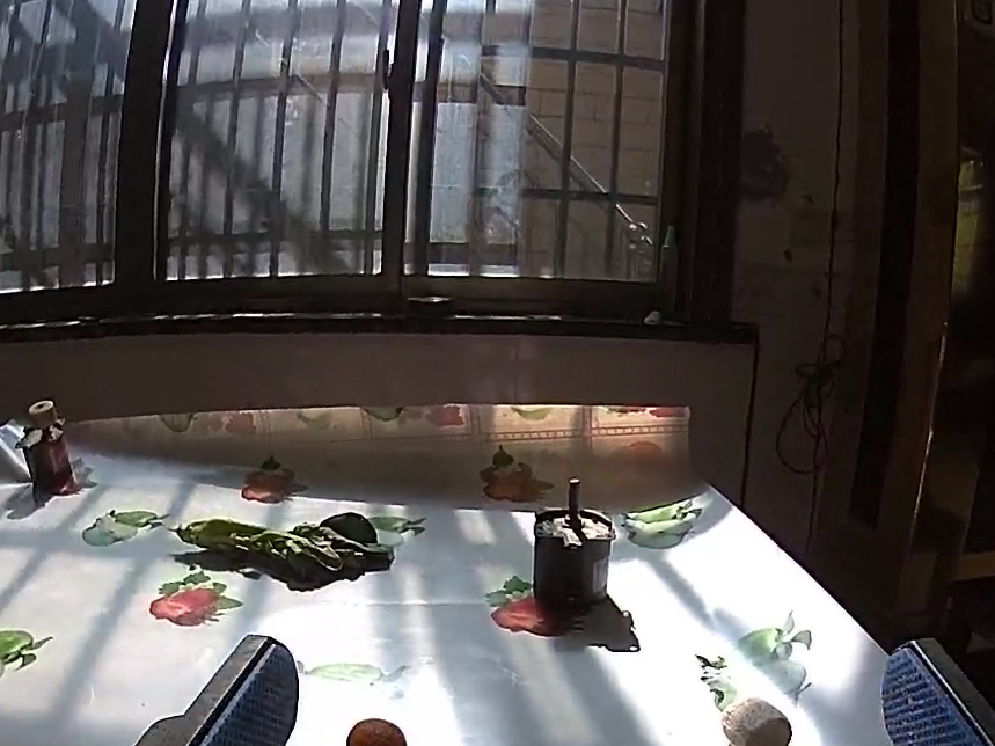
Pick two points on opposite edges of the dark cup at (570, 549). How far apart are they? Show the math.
Actual size ≈ 5.7 cm
Endpoints: (533, 549), (611, 551)
Apparent size = sqrt((611 - 533)^2 + (551 - 549)^2) = 78 px
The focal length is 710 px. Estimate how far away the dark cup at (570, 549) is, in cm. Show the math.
Distance from the camera = focal length * actual size / apparent size = 710 * 5.7 / 78 = 51.9 cm
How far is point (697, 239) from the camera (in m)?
1.446
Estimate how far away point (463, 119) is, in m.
1.411
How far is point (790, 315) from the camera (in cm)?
151.9
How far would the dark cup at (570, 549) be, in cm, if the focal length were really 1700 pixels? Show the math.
Distance from the camera = focal length * actual size / apparent size = 1700 * 5.7 / 78 = 124.2 cm
